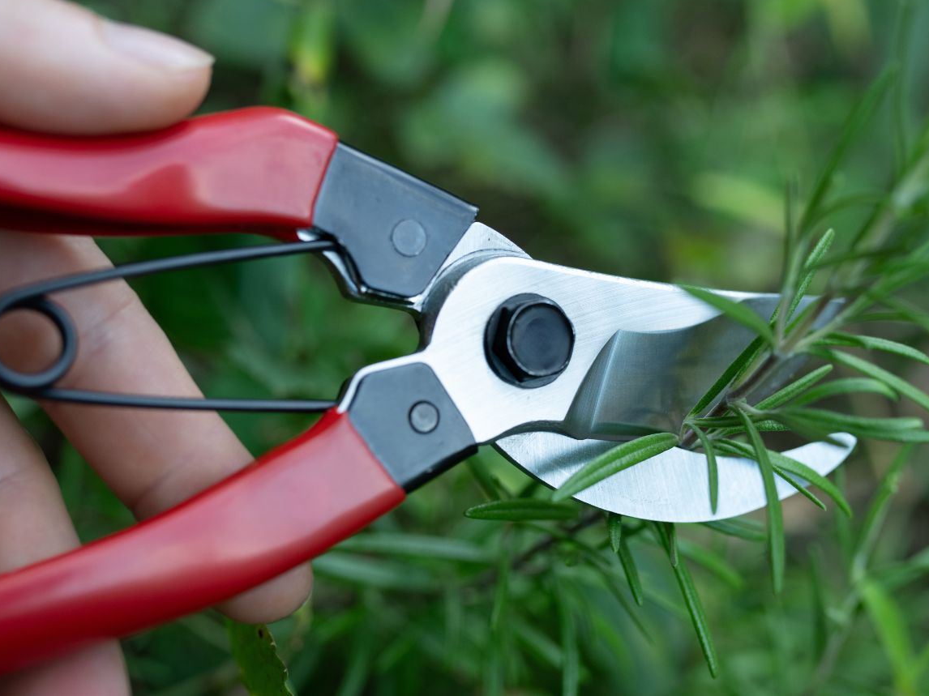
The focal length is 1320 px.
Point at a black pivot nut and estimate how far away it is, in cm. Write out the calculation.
Pixel: (529, 341)
Endpoints: (528, 386), (530, 294)
Size in the image = √((530 - 528)² + (386 - 294)²) = 92 px
Physical size ≈ 1.4 cm
Distance = focal length × physical size / size in the image = 1320 × 1.4 / 92 = 20.1 cm
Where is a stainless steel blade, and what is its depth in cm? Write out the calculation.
Pixel: (597, 380)
Endpoints: (419, 298), (828, 469)
Size in the image = √((828 - 419)² + (469 - 298)²) = 443 px
Physical size ≈ 6.9 cm
Distance = focal length × physical size / size in the image = 1320 × 6.9 / 443 = 20.6 cm
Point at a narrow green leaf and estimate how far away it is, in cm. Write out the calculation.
Pixel: (770, 504)
Endpoints: (750, 416), (781, 591)
Size in the image = √((781 - 750)² + (591 - 416)²) = 178 px
Physical size ≈ 2.4 cm
Distance = focal length × physical size / size in the image = 1320 × 2.4 / 178 = 17.8 cm
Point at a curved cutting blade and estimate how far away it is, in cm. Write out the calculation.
Pixel: (664, 477)
Endpoints: (495, 446), (835, 467)
Size in the image = √((835 - 495)² + (467 - 446)²) = 341 px
Physical size ≈ 5.1 cm
Distance = focal length × physical size / size in the image = 1320 × 5.1 / 341 = 19.7 cm
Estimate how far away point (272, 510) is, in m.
0.188
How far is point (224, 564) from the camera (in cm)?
18.4
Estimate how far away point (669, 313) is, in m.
0.208
